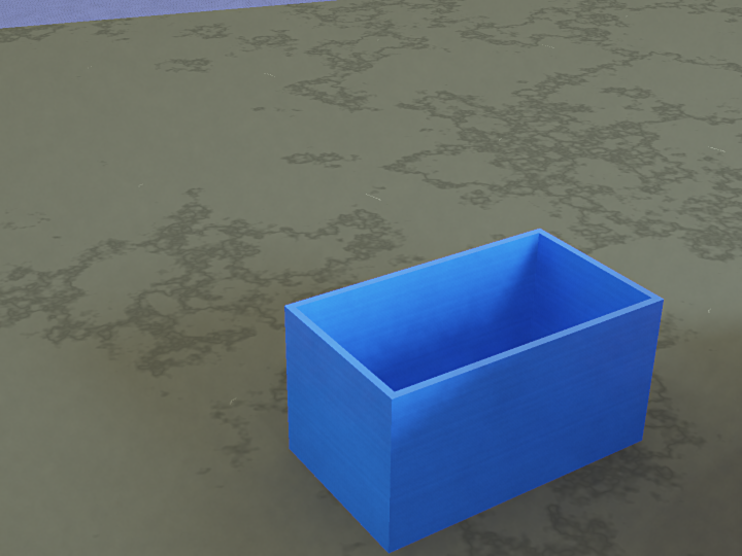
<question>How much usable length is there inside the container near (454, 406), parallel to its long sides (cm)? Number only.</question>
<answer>12.0</answer>
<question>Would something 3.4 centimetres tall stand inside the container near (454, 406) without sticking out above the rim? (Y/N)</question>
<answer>Y.</answer>
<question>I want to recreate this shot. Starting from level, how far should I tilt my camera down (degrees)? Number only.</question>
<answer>29</answer>
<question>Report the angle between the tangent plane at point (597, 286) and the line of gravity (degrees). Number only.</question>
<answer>0</answer>
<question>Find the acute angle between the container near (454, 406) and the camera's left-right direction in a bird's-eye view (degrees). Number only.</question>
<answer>33</answer>
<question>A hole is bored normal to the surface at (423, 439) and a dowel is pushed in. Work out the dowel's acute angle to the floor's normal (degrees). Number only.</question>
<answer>90</answer>
